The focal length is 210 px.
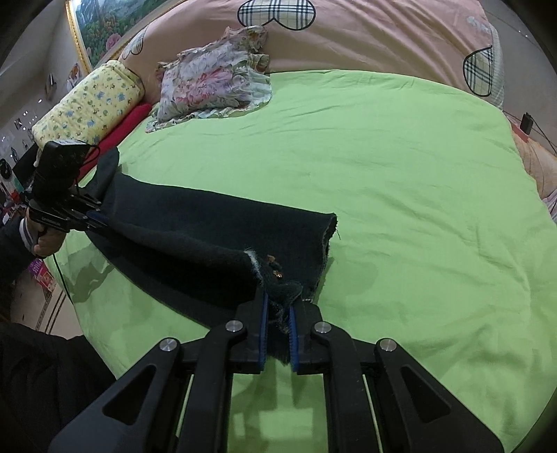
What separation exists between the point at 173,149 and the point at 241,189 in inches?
10.95

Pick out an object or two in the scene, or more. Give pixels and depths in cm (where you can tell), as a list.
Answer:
- red cloth [129,122]: 59.9 cm
- pink headboard cover [348,35]
- pants [216,244]
- floral cloth [216,84]: 42.9 cm
- yellow pillow [91,105]

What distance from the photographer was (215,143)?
1.250 feet

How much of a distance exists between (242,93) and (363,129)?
314 mm

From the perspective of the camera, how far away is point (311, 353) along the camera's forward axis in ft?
0.223

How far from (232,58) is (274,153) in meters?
0.353

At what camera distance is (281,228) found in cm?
15.9

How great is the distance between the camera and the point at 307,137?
11.83 inches

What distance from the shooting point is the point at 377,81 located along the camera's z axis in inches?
13.99

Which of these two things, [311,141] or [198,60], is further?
[198,60]

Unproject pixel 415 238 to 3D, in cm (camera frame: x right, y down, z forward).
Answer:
(12.1, 0.6, 16.0)

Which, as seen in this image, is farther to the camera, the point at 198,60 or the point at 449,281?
the point at 198,60

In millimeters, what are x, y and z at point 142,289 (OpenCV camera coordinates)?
(-140, 61, 186)

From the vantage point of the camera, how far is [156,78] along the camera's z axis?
1.823ft

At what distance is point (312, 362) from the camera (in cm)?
6.4

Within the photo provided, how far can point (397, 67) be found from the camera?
335 mm

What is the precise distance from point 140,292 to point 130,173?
36.5 cm

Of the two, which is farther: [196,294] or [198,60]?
[198,60]
